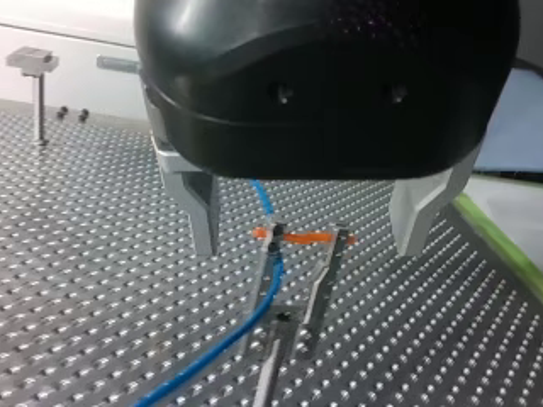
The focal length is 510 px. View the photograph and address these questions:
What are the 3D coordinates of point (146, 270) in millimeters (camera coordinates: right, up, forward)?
(-105, -57, 433)

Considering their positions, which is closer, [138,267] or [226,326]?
[226,326]

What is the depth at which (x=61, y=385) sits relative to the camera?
1.014 ft

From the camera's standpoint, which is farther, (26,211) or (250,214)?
(250,214)

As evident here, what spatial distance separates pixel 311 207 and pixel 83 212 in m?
0.262

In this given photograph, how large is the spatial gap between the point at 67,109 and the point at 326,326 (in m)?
0.553

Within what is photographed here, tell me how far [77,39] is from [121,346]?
0.970 m

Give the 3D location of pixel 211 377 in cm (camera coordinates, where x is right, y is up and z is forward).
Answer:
(-4.0, -11.6, 33.9)

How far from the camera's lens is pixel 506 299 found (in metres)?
0.512

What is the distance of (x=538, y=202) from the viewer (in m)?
0.841

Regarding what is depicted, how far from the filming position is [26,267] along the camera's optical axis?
0.406 metres

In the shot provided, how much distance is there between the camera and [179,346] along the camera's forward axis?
357mm

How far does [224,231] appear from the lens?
1.720ft

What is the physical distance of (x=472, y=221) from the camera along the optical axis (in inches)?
27.15

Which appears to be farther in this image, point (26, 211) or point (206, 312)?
point (26, 211)

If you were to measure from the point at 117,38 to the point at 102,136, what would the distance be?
540 millimetres

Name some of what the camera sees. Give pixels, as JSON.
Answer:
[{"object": "two-pronged clip", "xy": [323, 272]}]

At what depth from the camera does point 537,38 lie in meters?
1.292
